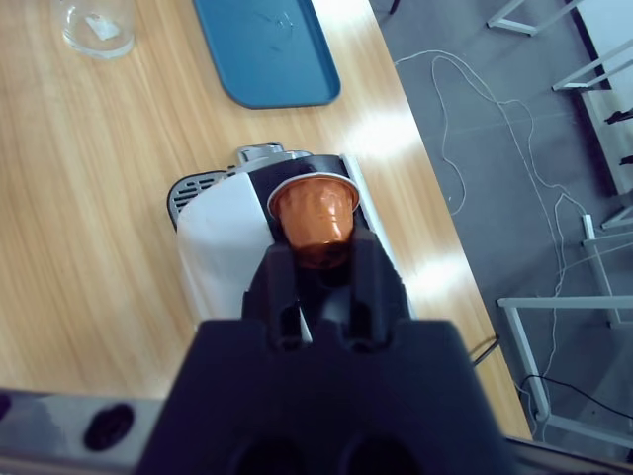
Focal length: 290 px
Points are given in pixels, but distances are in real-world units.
how far the point at column 583, row 187 from the point at column 617, row 290
Roughly is fine.
=> 0.9 metres
Which is more close to camera, the point at column 70, row 47 or the point at column 617, row 290?
=> the point at column 70, row 47
So how far away from us is the point at column 583, row 187 in this picture? Roughly is fine.
=> 2.5 metres
is the camera less than 3.9 metres away from the point at column 566, row 119
True or false?
=> true
